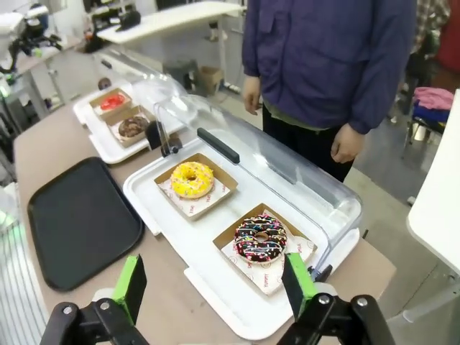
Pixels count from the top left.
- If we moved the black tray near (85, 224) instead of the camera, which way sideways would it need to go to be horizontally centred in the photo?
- Right.
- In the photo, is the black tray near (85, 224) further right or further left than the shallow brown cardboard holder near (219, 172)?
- Left.
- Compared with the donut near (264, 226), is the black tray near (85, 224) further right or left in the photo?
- Left.
